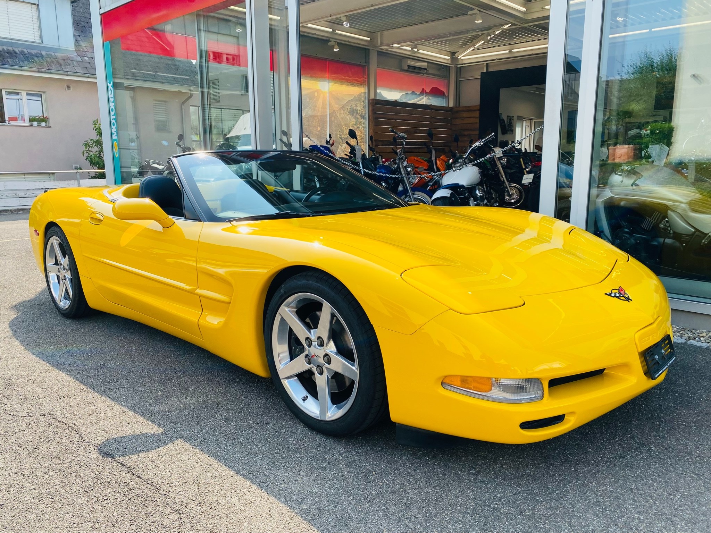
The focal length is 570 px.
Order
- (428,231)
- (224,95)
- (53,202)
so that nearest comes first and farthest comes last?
(428,231) → (53,202) → (224,95)

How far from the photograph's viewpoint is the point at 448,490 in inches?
75.2

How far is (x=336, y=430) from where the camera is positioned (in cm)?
219

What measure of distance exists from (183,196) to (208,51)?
18.0ft

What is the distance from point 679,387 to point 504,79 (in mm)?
13969

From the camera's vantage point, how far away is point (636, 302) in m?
2.16

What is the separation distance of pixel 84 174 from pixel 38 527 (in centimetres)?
1697

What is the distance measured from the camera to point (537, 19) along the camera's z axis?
11195 millimetres

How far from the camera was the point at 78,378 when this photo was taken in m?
2.92

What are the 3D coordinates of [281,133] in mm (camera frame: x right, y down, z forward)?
(-862, -1559, 6676)

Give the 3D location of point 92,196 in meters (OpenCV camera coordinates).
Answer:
(-1.69, -0.45, 3.67)

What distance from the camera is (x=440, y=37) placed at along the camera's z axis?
42.4ft

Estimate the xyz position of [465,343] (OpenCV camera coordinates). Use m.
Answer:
(0.34, 0.24, 1.79)

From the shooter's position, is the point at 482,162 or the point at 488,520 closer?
the point at 488,520

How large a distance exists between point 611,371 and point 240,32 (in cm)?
622

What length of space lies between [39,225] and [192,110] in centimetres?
454

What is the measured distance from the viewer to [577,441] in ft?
7.18

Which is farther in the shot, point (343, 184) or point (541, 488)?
point (343, 184)

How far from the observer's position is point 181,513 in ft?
5.93

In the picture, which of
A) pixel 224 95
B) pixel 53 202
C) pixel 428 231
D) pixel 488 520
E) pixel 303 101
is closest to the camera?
pixel 488 520

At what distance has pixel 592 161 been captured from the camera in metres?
4.24

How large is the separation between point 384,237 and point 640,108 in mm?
2794

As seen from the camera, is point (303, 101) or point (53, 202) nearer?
point (53, 202)
